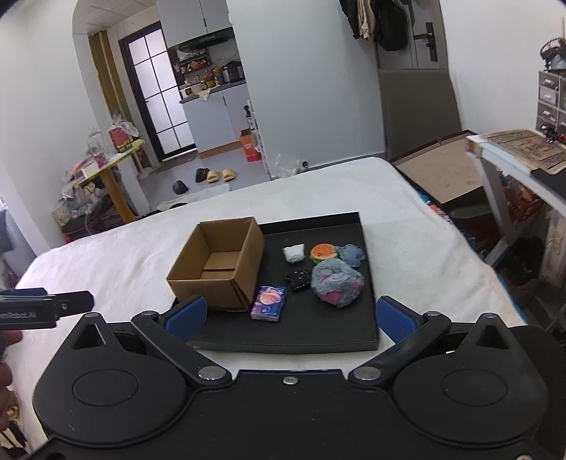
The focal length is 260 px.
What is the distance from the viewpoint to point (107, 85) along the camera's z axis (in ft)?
7.811

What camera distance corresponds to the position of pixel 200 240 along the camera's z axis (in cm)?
61.2

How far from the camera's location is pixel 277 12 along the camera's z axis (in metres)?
1.243

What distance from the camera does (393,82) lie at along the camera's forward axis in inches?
33.04

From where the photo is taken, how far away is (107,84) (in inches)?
93.60

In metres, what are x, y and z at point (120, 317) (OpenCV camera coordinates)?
(-0.438, 0.217, 0.552)

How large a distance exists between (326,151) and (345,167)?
1.013m

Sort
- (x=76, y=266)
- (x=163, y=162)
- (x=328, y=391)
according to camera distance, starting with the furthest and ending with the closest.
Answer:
(x=163, y=162) → (x=76, y=266) → (x=328, y=391)

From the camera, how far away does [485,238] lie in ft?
2.208

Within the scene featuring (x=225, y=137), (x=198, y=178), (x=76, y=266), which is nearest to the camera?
(x=76, y=266)

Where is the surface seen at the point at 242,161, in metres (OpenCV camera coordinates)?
(-0.470, -0.699, 2.488)

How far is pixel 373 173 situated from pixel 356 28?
1.053 meters

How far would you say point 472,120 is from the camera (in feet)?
2.789

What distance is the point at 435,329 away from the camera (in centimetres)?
7.4

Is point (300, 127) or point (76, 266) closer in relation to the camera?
point (76, 266)

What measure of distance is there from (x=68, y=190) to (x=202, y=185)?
1368 millimetres

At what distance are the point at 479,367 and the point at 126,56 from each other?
3922mm

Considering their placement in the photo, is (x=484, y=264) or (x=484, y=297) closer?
(x=484, y=297)

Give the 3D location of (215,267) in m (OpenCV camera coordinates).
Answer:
(-0.180, 0.082, 0.611)

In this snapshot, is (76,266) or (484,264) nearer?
(484,264)

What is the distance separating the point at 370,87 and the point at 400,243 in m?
1.521

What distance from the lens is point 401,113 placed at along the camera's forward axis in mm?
886

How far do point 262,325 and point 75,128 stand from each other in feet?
6.566
